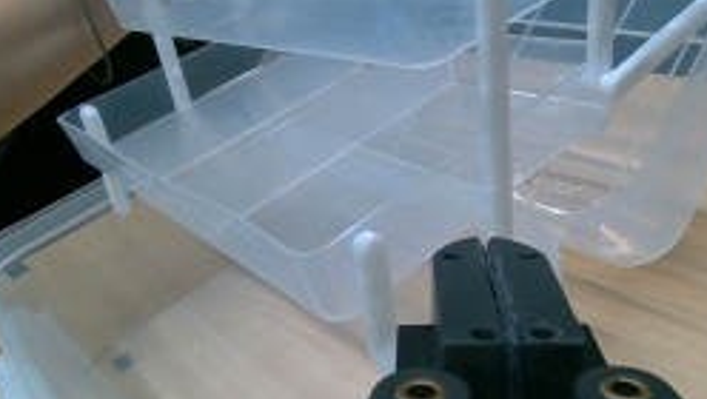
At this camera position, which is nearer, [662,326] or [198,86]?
[662,326]

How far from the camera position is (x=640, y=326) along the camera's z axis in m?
0.31

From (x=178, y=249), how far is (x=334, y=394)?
0.18m

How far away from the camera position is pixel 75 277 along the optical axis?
429mm

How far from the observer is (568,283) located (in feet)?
1.17

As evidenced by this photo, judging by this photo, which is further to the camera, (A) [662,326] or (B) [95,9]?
(B) [95,9]

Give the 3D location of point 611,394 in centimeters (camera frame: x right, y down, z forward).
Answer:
(2.9, 2.2, 6.5)

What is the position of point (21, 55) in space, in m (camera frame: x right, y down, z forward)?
(-0.205, -0.089, 0.421)

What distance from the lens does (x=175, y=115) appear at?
426 millimetres

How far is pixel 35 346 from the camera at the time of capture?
1.028ft

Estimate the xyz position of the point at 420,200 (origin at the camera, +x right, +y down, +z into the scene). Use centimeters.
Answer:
(2.4, 0.1, 21.7)

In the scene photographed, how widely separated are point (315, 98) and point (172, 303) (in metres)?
0.19

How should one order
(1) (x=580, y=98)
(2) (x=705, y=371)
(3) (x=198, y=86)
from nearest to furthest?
(1) (x=580, y=98) < (2) (x=705, y=371) < (3) (x=198, y=86)

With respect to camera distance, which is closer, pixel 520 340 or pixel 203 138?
pixel 520 340

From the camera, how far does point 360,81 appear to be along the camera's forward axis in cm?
40.8

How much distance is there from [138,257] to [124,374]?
8.0 cm

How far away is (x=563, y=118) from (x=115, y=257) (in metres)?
0.33

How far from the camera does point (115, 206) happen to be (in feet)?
1.41

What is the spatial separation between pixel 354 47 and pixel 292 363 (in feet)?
0.75

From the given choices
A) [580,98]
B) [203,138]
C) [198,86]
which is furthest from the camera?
[198,86]

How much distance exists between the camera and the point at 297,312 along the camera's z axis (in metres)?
0.42

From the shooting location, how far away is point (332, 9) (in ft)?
0.69

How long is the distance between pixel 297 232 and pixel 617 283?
18.6 cm
